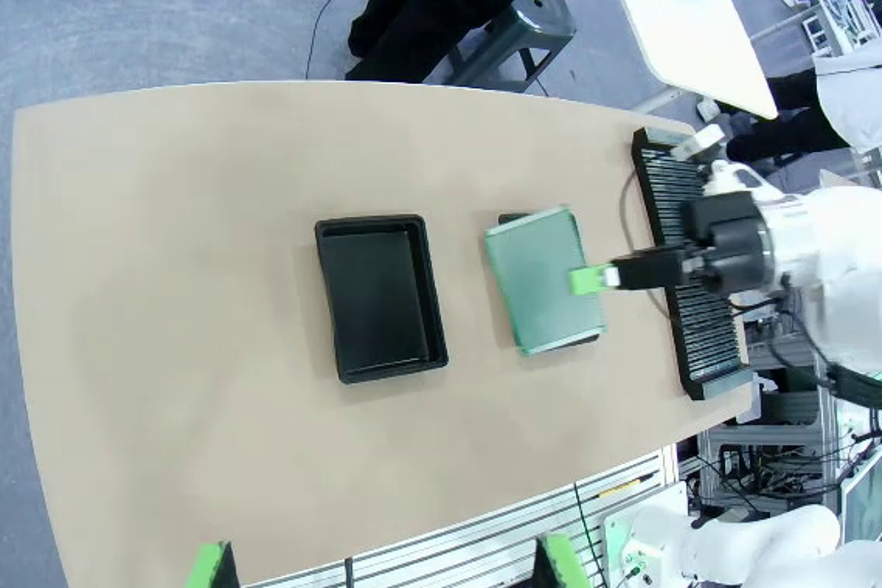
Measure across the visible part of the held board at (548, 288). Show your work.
Physical size ≈ 18.7 cm
Endpoints: (524, 215), (568, 344)
Size in the image = √((568 - 524)² + (344 - 215)²) = 136 px
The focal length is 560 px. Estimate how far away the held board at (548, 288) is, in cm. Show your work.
Distance = focal length · physical size / size in the image = 560 · 18.7 / 136 = 77.0 cm
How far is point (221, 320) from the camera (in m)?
0.599
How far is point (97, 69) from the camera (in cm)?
129.8
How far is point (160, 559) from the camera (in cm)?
55.9
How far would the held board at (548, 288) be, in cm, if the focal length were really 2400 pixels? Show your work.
Distance = focal length · physical size / size in the image = 2400 · 18.7 / 136 = 330.0 cm
